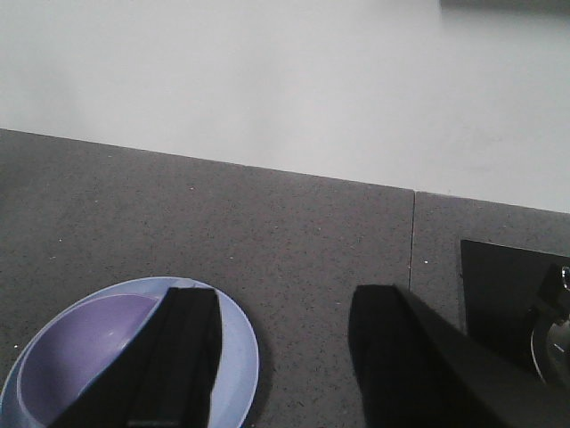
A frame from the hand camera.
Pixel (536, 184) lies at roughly 62.9 centimeters from the camera.
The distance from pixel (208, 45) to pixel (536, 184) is 50.6 centimeters.
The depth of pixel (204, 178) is 71.4 centimeters.
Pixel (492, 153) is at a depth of 62.2 centimeters.
